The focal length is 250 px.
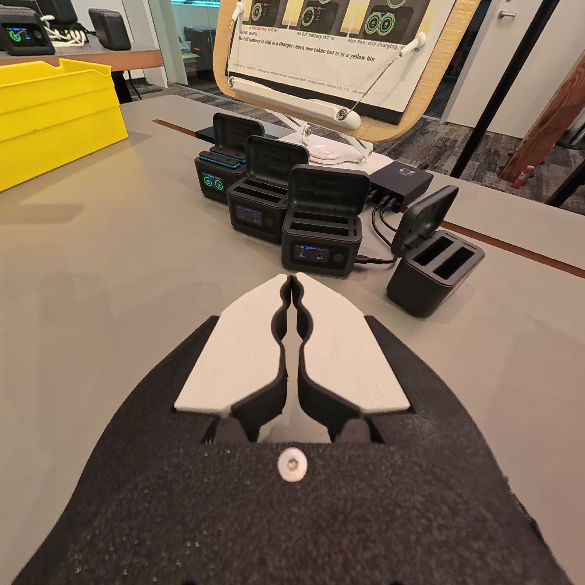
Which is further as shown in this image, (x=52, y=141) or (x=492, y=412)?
(x=52, y=141)

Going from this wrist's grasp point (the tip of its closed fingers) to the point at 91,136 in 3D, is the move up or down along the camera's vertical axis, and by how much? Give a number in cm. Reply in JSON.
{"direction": "up", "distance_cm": 25.2}

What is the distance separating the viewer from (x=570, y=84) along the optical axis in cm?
156.9

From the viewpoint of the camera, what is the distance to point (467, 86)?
278.4cm

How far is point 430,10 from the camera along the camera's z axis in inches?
9.13

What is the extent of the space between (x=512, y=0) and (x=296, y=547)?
411.5cm

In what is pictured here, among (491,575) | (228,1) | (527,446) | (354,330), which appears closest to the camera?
(491,575)

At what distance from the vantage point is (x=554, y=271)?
0.935ft

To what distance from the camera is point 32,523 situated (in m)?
0.131

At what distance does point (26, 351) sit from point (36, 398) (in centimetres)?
4.6

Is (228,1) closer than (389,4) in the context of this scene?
No

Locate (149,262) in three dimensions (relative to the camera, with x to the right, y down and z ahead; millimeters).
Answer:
(-153, -32, 262)

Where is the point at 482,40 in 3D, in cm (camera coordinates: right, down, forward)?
(195.9, -259.0, 252.7)

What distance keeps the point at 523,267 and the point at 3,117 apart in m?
0.659

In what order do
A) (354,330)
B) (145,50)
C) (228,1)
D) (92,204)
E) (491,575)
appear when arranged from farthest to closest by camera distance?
(145,50)
(228,1)
(92,204)
(354,330)
(491,575)

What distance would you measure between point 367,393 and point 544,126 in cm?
269.5

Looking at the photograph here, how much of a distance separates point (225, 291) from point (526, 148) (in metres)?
2.649

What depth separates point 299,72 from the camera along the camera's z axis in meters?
0.310

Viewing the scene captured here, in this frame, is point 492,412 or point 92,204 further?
point 92,204

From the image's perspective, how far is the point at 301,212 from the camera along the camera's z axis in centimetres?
25.0

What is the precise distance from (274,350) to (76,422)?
6.81 inches

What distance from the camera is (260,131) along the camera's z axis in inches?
12.03

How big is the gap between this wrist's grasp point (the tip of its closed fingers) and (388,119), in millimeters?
243

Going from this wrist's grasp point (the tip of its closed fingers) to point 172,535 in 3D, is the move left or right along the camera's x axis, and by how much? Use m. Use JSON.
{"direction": "left", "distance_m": 0.020}

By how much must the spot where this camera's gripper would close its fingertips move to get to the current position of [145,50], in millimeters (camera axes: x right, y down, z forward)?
(-363, -589, 461)

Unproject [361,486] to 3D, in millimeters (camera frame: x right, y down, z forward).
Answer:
(13, 37, 46)

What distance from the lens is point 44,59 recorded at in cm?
47.6
